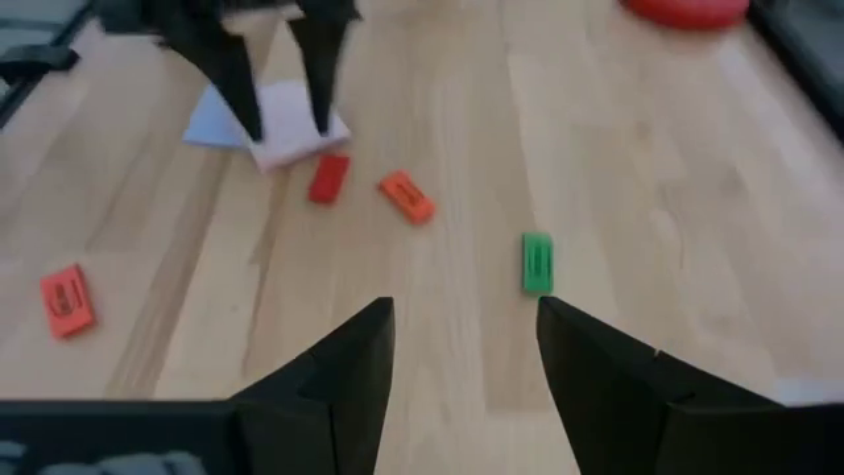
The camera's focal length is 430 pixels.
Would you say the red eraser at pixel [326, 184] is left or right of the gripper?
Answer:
left
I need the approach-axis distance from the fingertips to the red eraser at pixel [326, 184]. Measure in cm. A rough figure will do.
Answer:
22
